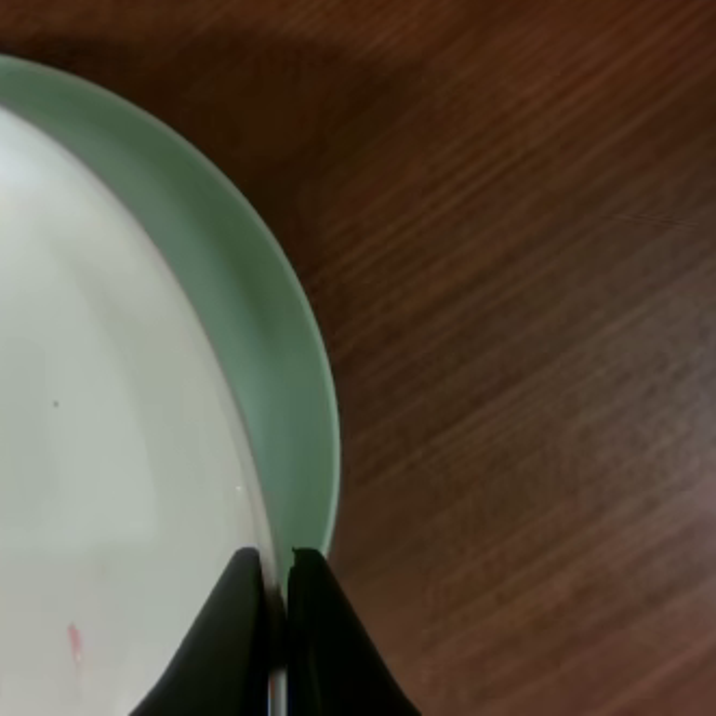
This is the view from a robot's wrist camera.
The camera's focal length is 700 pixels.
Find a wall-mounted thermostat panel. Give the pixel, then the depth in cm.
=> I can't spot any wall-mounted thermostat panel.
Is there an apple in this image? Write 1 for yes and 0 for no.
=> 0
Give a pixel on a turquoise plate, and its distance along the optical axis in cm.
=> (280, 373), 17.7 centimeters
